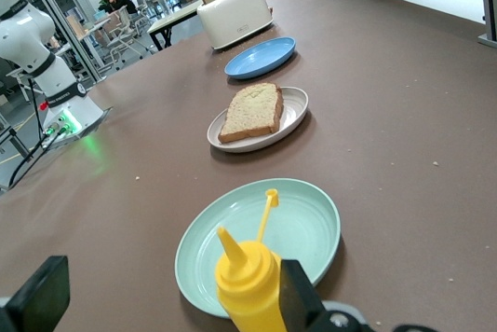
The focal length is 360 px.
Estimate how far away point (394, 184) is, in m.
0.419
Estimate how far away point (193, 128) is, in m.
0.815
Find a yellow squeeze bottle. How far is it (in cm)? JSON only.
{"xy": [250, 292], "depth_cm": 20.5}
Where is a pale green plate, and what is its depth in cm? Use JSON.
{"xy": [302, 227], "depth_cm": 42.1}
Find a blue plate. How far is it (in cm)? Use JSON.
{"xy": [261, 57], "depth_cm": 96.3}
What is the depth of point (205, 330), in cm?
36.8
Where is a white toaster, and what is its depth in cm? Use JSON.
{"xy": [235, 14], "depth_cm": 119.4}
